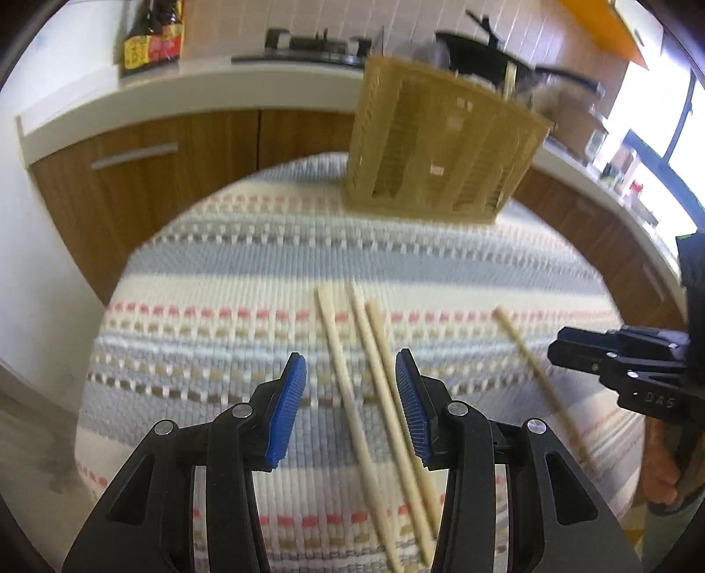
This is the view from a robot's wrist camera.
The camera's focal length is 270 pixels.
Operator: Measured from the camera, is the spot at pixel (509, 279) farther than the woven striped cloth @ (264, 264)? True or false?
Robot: True
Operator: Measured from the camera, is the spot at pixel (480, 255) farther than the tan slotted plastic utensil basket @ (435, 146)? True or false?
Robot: True
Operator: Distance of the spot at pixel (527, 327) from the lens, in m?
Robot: Close to 0.209 m.
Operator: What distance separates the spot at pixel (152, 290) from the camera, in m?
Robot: 0.160 m or so.
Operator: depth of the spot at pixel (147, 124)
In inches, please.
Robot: Around 8.1 in.
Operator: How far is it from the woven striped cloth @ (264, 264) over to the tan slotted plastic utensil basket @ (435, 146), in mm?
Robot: approx 168 mm
